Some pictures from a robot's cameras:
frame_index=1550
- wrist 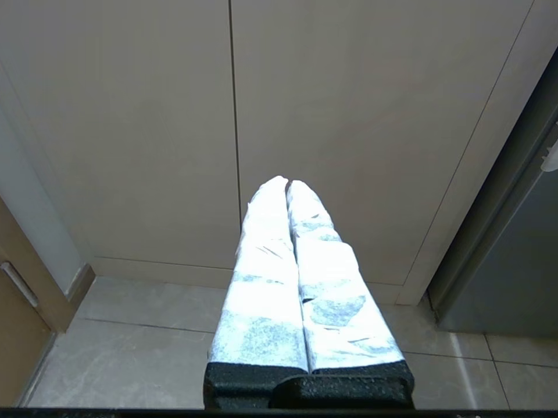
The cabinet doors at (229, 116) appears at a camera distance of 77cm.
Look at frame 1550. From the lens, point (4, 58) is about 72cm away.
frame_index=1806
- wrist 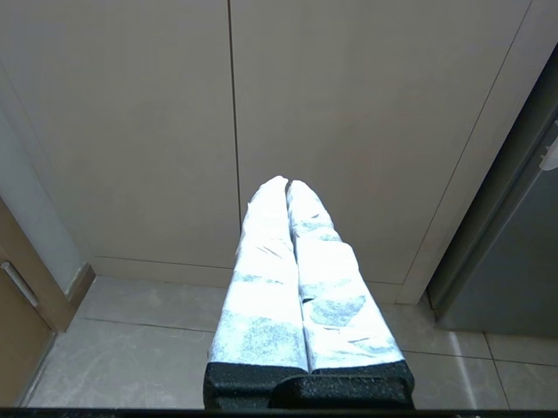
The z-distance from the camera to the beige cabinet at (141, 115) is 79cm.
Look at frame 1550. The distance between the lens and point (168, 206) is 97cm.
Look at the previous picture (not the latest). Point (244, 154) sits 83cm from the camera.
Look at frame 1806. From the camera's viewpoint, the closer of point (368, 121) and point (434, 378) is point (368, 121).
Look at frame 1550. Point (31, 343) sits 96cm from the camera.
